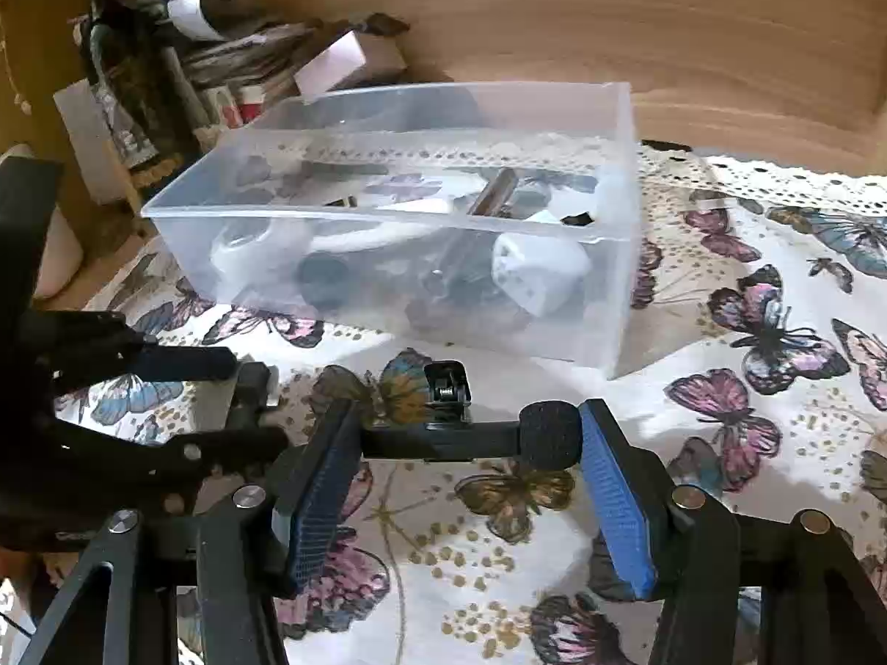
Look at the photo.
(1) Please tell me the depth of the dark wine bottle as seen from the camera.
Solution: 0.253 meters.
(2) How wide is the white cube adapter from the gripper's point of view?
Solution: 0.033 meters.
